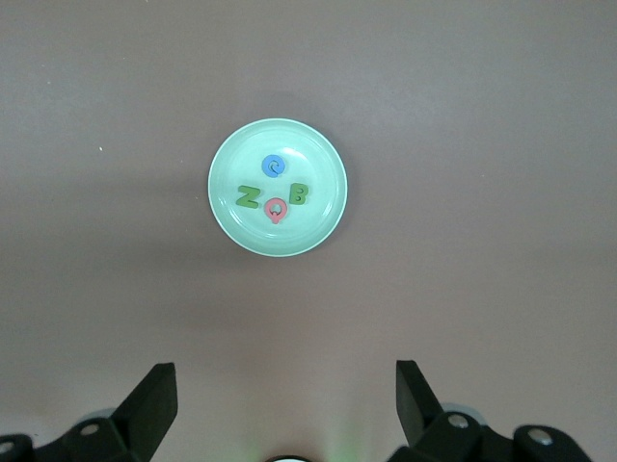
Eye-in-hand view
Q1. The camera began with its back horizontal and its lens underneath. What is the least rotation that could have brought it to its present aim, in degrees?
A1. 14°

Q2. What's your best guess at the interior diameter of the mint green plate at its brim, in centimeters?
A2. 18.7 cm

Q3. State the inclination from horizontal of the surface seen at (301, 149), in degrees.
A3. 6°

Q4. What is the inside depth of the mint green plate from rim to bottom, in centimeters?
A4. 1.9 cm

